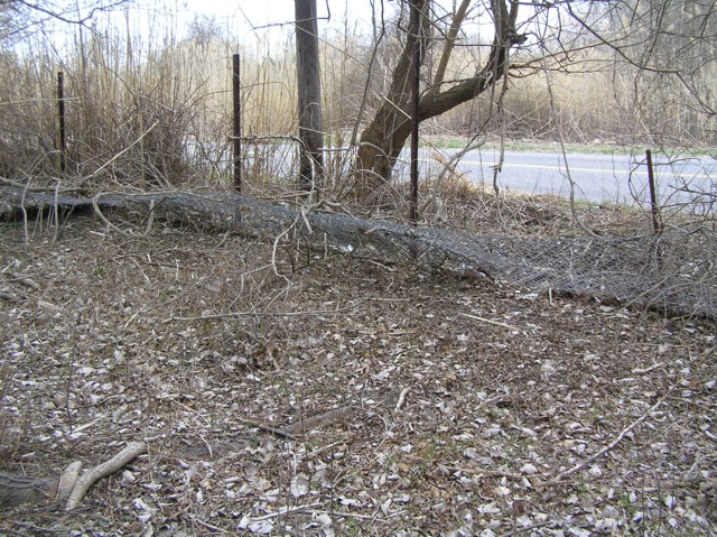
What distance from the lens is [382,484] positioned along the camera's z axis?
7.07ft

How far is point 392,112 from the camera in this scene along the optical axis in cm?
492

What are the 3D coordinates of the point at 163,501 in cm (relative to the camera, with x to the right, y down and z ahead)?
(-58, 69, 205)

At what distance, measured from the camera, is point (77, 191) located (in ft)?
16.4

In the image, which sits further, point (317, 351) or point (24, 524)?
point (317, 351)

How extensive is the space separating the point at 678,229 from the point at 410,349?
1607 mm

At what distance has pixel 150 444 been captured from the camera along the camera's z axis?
91.3 inches

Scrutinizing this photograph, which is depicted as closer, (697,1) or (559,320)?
(559,320)

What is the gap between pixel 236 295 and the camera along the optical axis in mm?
3254

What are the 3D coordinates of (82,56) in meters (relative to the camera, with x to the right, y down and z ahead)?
(-2.22, -1.70, 5.55)

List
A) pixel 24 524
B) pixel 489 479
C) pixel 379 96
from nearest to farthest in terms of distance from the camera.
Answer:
pixel 24 524 → pixel 489 479 → pixel 379 96

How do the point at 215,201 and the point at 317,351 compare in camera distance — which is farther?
the point at 215,201

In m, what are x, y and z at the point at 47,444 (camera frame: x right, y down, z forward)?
(-1.02, 0.58, 2.27)

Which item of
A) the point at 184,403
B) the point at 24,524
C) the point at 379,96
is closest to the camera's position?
the point at 24,524

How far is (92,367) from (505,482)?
5.75 ft

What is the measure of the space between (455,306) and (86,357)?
176 cm

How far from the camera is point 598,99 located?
8086 mm

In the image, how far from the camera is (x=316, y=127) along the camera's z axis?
491 centimetres

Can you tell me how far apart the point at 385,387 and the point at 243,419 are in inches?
23.2

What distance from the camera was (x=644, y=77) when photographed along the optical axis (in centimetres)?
482

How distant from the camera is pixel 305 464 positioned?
224cm

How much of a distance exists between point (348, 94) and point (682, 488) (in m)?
3.94

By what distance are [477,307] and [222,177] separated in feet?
7.89
